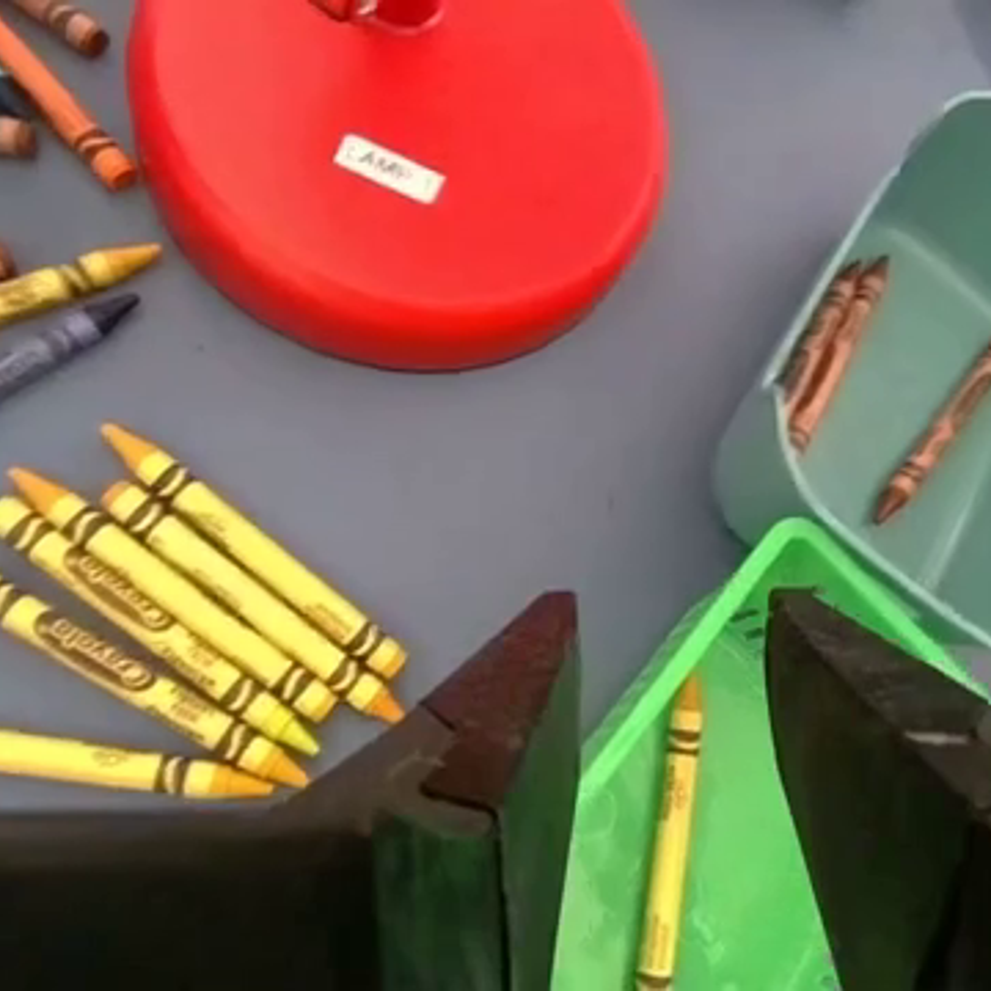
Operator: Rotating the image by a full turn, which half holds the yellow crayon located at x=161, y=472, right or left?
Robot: left
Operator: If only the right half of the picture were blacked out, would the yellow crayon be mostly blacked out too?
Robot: no
